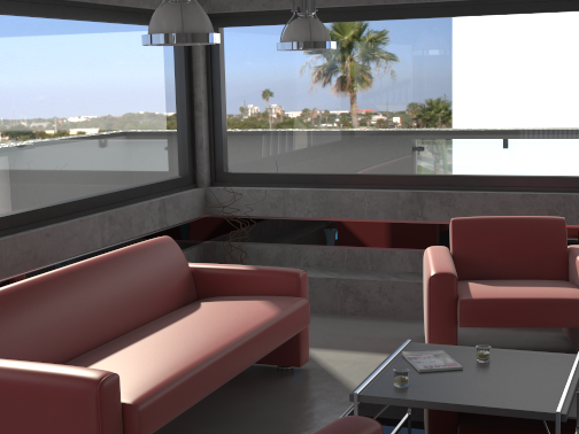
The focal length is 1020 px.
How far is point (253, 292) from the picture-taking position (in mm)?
6638

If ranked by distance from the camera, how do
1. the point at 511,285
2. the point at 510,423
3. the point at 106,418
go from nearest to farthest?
the point at 106,418
the point at 510,423
the point at 511,285

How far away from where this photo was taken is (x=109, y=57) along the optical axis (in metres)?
7.66

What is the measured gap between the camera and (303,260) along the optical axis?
8671mm

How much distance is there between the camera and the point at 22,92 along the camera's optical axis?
665cm

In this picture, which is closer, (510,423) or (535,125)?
(510,423)

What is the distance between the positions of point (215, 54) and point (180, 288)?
2949mm

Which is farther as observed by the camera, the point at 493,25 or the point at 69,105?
the point at 493,25

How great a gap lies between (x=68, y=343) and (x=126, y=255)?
956 millimetres

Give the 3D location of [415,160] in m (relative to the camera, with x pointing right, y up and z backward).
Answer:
(1.04, 0.47, -8.40)

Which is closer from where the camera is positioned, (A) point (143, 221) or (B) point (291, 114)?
(A) point (143, 221)

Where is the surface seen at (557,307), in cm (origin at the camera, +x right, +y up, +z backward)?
(165, -56, -627)

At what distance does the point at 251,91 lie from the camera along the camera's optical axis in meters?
8.83

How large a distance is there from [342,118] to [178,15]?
12.6 feet

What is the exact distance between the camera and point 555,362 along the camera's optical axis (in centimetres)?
524

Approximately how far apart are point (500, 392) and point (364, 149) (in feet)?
13.2

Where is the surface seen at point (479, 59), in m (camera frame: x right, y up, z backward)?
(1.51, 1.25, -8.10)

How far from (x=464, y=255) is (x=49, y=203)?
2.89 metres

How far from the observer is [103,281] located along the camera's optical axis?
5.81m

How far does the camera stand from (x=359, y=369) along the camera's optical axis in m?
6.67

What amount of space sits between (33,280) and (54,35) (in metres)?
2.29

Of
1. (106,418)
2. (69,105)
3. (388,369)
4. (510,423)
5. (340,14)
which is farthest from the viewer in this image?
(340,14)

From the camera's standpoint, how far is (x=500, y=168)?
321 inches
